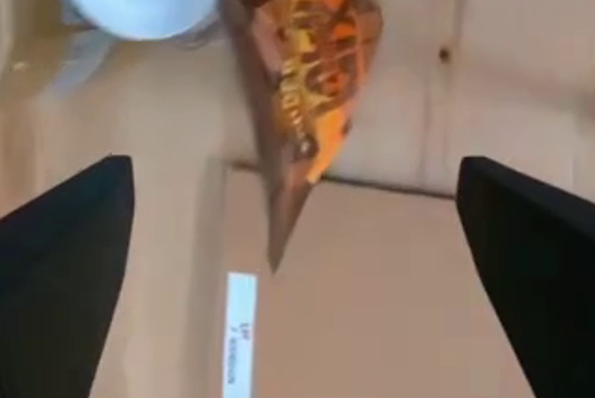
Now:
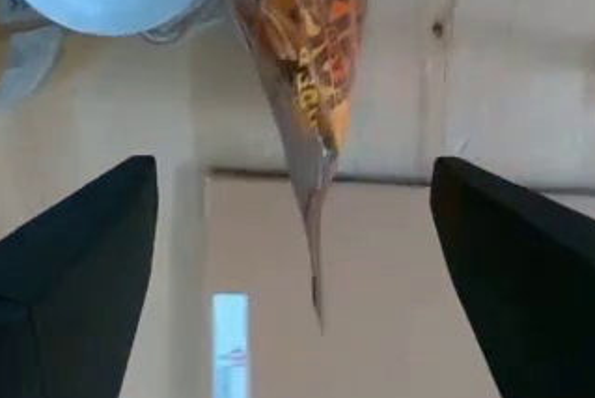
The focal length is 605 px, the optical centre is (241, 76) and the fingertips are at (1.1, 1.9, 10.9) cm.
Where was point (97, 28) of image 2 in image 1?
[133, 34]
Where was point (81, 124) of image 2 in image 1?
[131, 110]
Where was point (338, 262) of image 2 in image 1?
[338, 254]
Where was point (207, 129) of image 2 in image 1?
[235, 125]
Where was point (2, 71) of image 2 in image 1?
[63, 62]
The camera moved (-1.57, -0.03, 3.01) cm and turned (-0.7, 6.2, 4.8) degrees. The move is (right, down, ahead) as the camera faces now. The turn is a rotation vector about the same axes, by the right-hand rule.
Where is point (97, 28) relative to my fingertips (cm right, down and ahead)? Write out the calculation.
Same point in image 1: (133, 34)
Lens distortion: small
With the camera's turn undone = (133, 34) rotated by (0.7, -6.2, -4.8) degrees = (60, 38)
Disparity in x = 60 - 97 = -37 px
Pixels from centre = 60 - 241 = -181 px
Depth = (focal length * move right - pixels from centre * move ahead) / disparity = (605 * (-1.57) - (-181) * 3.01) / (-37) = (-949.85 - (-544.81)) / (-37) = -405.04 / (-37) = 10.9 cm
Right of the camera = (x - centre x) * depth / focal length = (97 - 241) * 10.9 / 605 = -2.6 cm
Down from the camera = (y - centre y) * depth / focal length = (28 - 76) * 10.9 / 605 = -0.9 cm
Offset = (right, down, depth) - fingertips = (-2.6, -0.9, 10.9) - (1.1, 1.9, 10.9) = (-3.7, -2.8, 0.0) cm
Between the fingers? no
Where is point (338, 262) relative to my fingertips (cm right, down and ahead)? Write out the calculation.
Same point in image 1: (338, 254)
Lens distortion: small
With the camera's turn undone = (338, 254) rotated by (0.7, -6.2, -4.8) degrees = (286, 238)
Disparity in x = 286 - 338 = -52 px
Pixels from centre = 286 - 241 = 45 px
Depth = (focal length * move right - pixels from centre * move ahead) / disparity = (605 * (-1.57) - 45 * 3.01) / (-52) = (-949.85 - 135.45) / (-52) = -1085.3 / (-52) = 20.9 cm
Right of the camera = (x - centre x) * depth / focal length = (338 - 241) * 20.9 / 605 = 3.4 cm
Down from the camera = (y - centre y) * depth / focal length = (262 - 76) * 20.9 / 605 = 6.4 cm
Offset = (right, down, depth) - fingertips = (3.4, 6.4, 20.9) - (1.1, 1.9, 10.9) = (2.3, 4.5, 10.0) cm
Between the fingers? no
